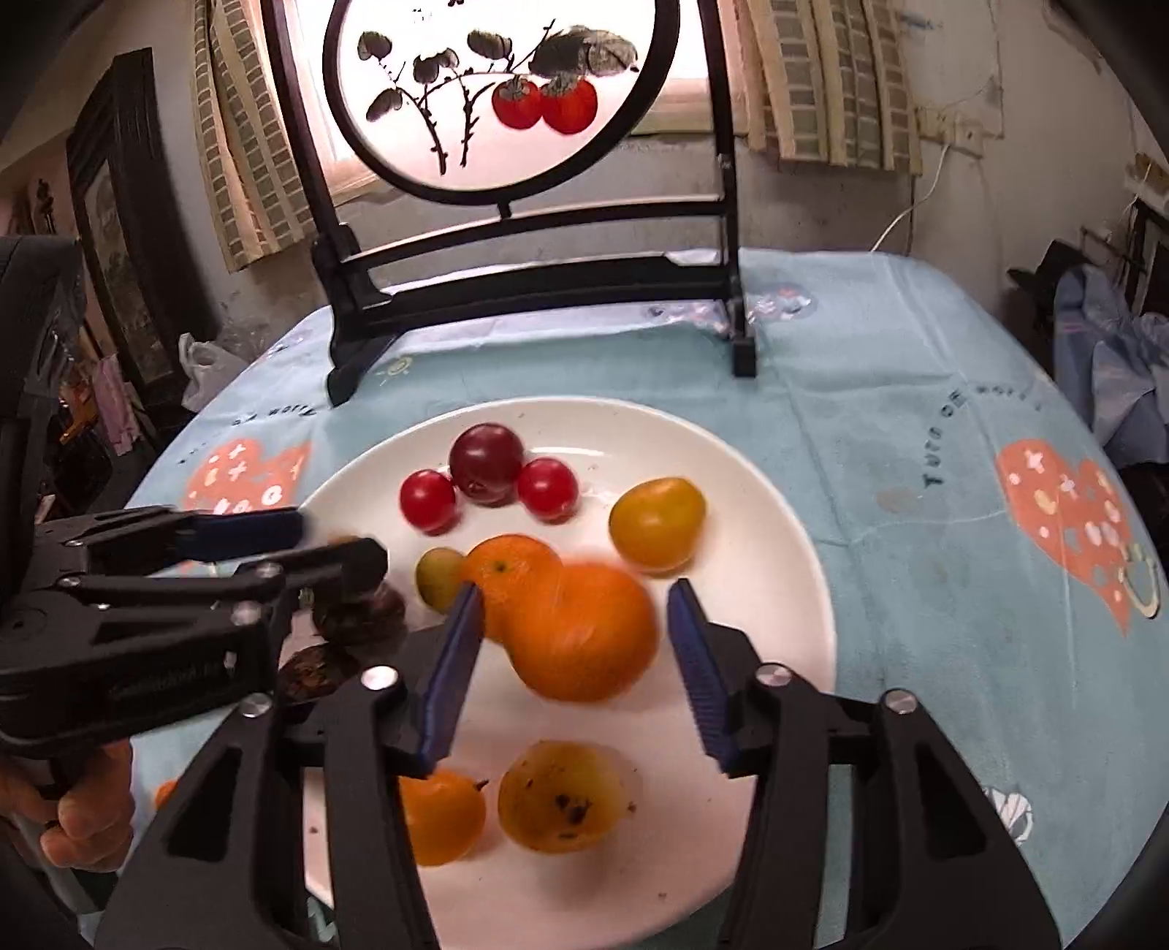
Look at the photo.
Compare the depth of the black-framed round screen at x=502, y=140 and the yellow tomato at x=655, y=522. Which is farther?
the black-framed round screen

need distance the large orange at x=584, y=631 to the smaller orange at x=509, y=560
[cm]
roughly 7.1 cm

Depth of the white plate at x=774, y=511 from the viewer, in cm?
roughly 16.8 cm

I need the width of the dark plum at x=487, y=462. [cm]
roughly 3.7 cm

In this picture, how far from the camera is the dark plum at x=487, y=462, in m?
roughly 0.211 m

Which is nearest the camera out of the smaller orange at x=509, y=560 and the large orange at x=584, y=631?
the large orange

